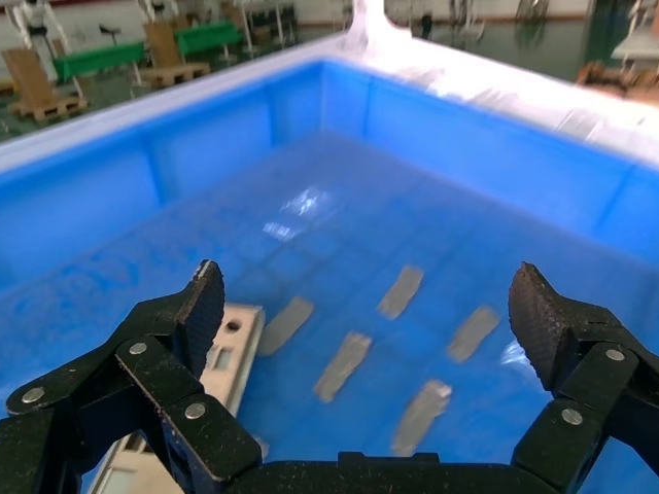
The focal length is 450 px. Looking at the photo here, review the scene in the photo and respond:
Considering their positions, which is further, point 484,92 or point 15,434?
point 484,92

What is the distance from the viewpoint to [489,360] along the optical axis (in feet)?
0.88

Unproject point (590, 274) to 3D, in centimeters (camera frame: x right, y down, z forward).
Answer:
(19.5, 2.0, 32.6)

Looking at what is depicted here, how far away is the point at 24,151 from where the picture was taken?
1.275ft

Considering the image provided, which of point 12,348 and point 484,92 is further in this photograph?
point 484,92

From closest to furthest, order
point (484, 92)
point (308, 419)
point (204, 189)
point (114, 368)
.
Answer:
point (114, 368), point (308, 419), point (204, 189), point (484, 92)

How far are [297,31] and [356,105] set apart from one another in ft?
16.96

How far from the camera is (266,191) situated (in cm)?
40.0

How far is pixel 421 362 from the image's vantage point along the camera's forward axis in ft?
0.87

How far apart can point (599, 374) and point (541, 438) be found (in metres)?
0.03

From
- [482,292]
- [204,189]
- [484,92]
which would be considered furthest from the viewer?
[484,92]

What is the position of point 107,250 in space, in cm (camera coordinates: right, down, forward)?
(-16.4, 0.3, 33.7)

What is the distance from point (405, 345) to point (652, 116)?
435mm

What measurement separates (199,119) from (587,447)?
1.190 ft

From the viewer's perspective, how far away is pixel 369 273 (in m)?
0.33

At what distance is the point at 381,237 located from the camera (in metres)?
0.36

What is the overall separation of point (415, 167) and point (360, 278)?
16.9 centimetres

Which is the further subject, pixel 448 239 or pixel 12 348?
pixel 448 239

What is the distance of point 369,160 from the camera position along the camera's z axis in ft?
1.47

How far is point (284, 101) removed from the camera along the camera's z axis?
43.9cm

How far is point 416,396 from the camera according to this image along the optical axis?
249 millimetres

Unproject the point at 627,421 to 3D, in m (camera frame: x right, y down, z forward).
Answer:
(0.070, 0.041, 0.101)

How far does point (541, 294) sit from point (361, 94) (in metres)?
0.35
